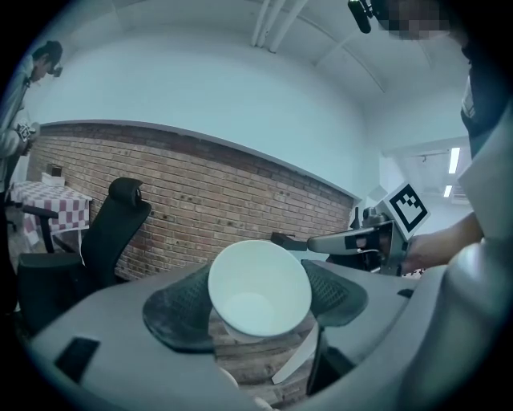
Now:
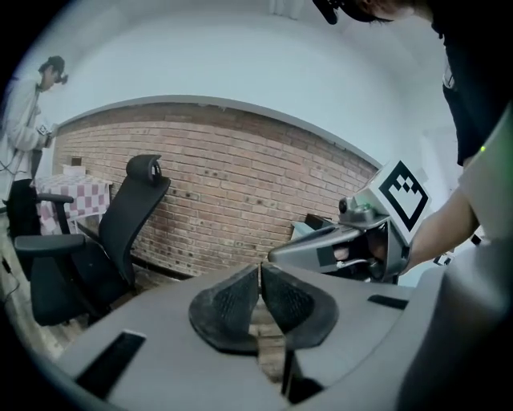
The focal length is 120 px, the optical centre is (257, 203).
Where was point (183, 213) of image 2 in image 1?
[161, 233]
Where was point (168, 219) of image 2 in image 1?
[146, 238]
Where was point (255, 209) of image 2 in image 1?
[226, 229]
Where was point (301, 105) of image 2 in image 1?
[267, 141]
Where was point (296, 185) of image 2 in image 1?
[261, 208]
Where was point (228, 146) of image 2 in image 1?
[202, 174]
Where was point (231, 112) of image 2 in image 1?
[206, 144]
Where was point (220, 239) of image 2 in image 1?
[194, 257]
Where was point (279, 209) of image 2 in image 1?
[247, 229]
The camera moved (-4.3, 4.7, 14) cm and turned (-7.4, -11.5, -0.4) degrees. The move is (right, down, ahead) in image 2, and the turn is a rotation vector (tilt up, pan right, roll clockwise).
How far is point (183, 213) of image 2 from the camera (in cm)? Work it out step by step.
Match in image 1: (161, 233)
Lens distortion: too large to triangulate
Estimated depth ≈ 81.3 cm
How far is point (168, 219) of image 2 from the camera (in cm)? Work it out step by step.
Match in image 1: (146, 238)
Lens distortion: too large to triangulate
Estimated depth ≈ 80.7 cm
